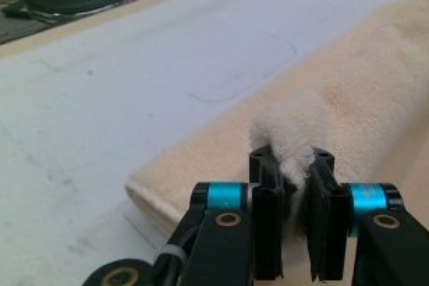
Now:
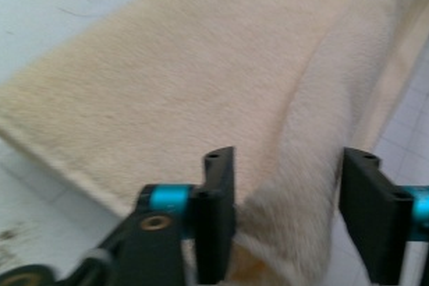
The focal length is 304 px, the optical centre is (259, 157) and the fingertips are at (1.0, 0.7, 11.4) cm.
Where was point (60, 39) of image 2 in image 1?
[190, 123]
